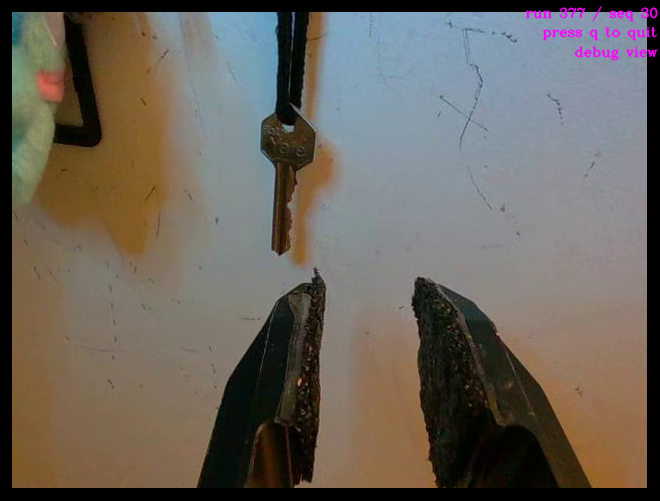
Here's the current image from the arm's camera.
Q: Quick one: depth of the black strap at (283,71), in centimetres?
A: The black strap at (283,71) sits about 13.2cm away.
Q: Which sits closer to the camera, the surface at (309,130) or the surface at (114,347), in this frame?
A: Should be the surface at (309,130).
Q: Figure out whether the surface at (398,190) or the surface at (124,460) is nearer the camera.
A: The surface at (398,190), by the look of it.
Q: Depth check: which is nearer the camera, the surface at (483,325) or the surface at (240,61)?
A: The surface at (483,325), I think.
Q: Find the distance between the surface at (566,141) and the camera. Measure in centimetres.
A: Roughly 12.9cm.
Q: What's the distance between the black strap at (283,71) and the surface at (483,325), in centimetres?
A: They're about 10.0cm apart.
